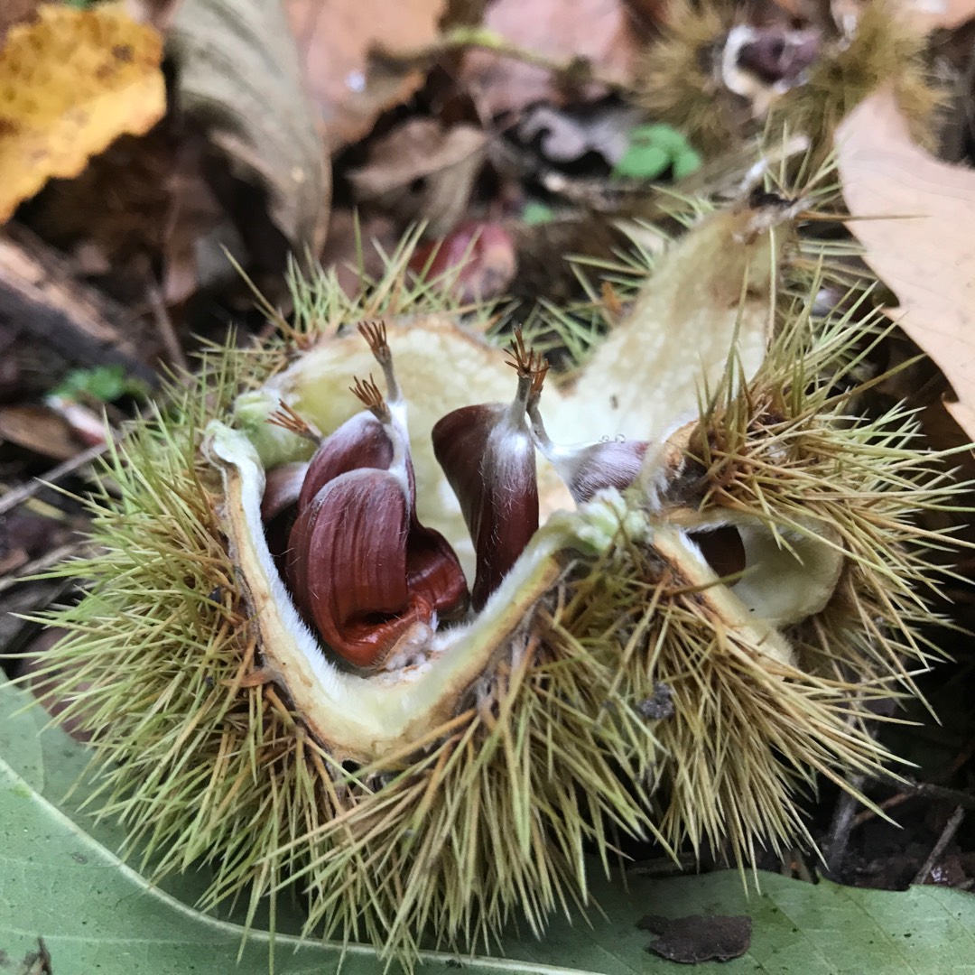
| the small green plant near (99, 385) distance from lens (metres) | 0.177 |
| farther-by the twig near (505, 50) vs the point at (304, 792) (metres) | 0.088 |
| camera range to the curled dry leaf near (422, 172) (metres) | 0.196 |
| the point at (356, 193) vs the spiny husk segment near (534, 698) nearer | spiny husk segment near (534, 698) |
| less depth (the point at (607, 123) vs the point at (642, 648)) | point at (642, 648) |
